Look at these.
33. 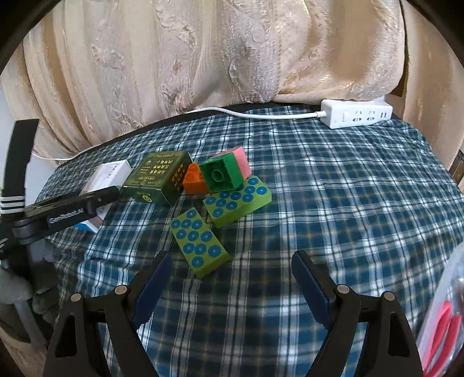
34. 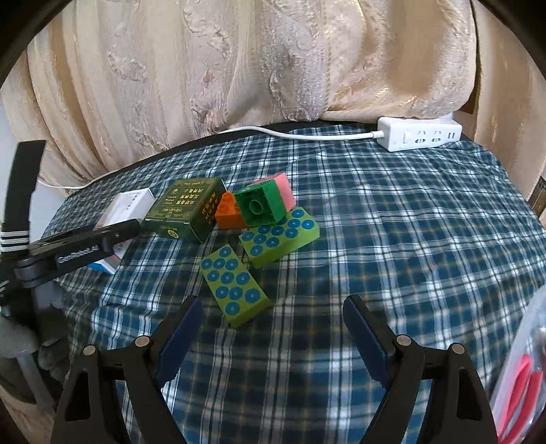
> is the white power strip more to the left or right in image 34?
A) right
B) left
A)
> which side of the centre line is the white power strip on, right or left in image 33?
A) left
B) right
B)
